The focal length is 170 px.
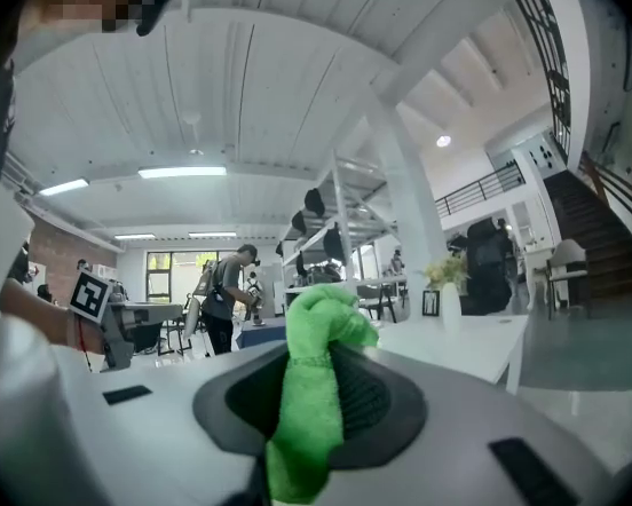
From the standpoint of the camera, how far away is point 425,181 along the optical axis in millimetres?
1111

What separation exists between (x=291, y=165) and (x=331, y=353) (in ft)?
9.223

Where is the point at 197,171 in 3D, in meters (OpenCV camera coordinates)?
(-1.445, -1.004, 1.756)

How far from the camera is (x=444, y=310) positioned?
23.05 inches

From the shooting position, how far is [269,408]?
0.072 metres

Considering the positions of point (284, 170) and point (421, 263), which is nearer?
point (421, 263)

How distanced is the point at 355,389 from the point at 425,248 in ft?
3.664

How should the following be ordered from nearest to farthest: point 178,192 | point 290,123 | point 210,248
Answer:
point 290,123 → point 178,192 → point 210,248

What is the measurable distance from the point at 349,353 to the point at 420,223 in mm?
1141

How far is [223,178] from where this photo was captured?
2517 mm

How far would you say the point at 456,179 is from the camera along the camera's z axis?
4621 millimetres

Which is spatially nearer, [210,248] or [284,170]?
[284,170]

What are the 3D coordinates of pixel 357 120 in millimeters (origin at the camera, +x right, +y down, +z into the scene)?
(442, -1417, 1558)

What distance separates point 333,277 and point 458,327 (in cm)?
145.2

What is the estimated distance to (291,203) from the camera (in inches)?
142.40

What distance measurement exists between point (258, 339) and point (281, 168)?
2.330 m

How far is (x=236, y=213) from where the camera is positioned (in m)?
3.667

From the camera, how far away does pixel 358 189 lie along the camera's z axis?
1.527 m

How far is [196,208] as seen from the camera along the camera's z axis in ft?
10.387

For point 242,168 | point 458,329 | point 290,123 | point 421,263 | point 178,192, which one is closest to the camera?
point 458,329

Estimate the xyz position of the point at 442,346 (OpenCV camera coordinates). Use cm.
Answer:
(42.4, 31.2, 45.6)

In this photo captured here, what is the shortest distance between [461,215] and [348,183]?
5.678m

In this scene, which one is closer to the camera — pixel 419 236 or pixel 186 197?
pixel 419 236
